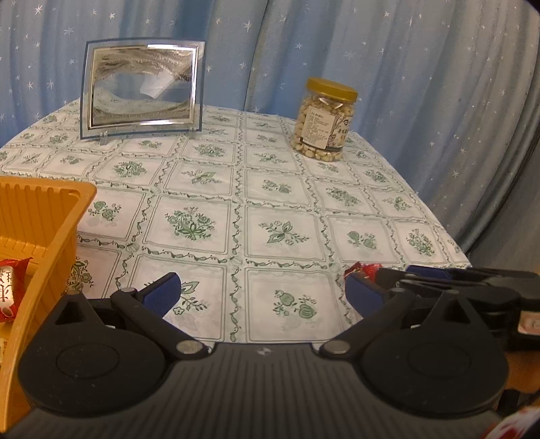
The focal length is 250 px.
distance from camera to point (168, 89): 37.2 cm
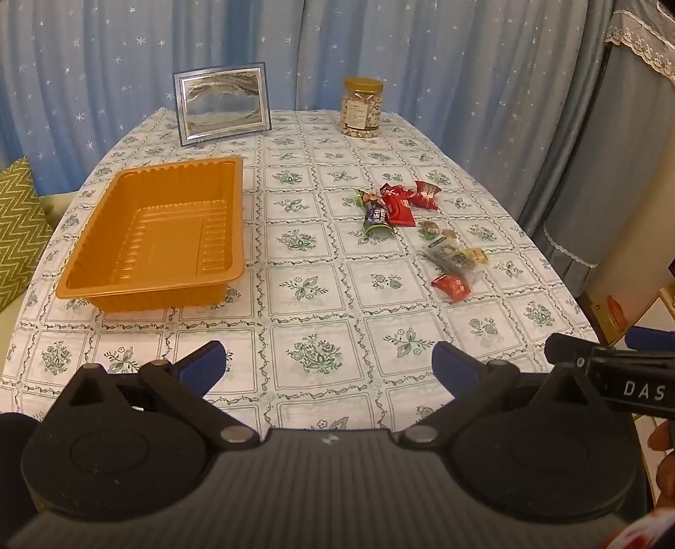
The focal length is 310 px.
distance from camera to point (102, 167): 54.2 cm
